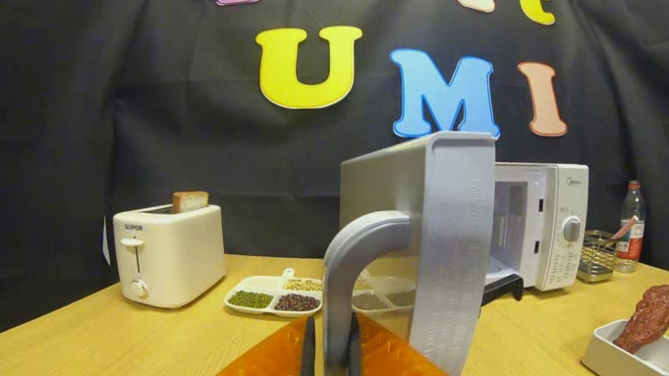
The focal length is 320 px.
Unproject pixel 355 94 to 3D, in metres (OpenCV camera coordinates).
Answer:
(0.057, -0.296, 0.857)

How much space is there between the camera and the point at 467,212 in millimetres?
113

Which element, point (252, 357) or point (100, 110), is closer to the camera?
point (252, 357)

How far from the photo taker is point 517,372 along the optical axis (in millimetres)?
242

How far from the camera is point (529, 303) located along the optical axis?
394 millimetres

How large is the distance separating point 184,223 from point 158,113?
0.57 meters

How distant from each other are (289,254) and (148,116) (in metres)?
0.63

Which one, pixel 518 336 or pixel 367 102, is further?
pixel 367 102

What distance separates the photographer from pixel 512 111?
2.786 feet

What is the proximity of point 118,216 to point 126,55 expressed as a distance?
76.3 cm

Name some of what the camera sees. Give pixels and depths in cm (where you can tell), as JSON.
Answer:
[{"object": "microwave door handle", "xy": [348, 287], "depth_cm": 11.8}, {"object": "white dish", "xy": [637, 365]}, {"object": "table", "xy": [84, 365]}, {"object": "food", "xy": [647, 319]}]

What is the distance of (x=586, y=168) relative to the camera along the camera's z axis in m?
0.39

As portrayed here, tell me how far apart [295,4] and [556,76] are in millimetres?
930

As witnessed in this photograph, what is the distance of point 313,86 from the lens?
33.82 inches

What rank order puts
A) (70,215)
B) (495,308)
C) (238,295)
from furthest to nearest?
(70,215), (238,295), (495,308)

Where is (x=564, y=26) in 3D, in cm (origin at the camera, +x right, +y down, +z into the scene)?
(90.9, -73.7, 86.4)

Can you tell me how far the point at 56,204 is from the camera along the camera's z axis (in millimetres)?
580

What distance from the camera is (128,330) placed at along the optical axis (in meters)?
0.32
